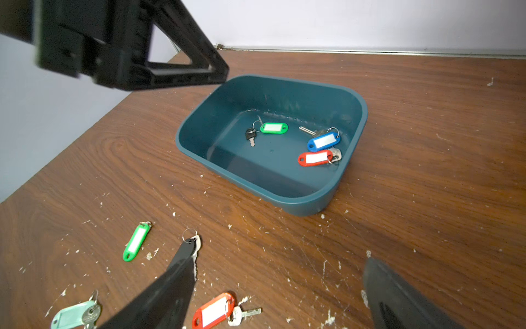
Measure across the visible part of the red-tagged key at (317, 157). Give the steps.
Physical size: about 4.9 cm
Edges: (297, 160), (332, 155)
Apparent size = sqrt((332 - 297)^2 + (160 - 155)^2) = 35 px
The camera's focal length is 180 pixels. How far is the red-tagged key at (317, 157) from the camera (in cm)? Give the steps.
Distance = focal length * physical size / apparent size = 180 * 4.9 / 35 = 25.2 cm
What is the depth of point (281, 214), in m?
0.240
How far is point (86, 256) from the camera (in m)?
0.287
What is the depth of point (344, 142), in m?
0.272
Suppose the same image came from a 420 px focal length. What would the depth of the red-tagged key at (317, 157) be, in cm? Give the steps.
Distance = focal length * physical size / apparent size = 420 * 4.9 / 35 = 58.8 cm
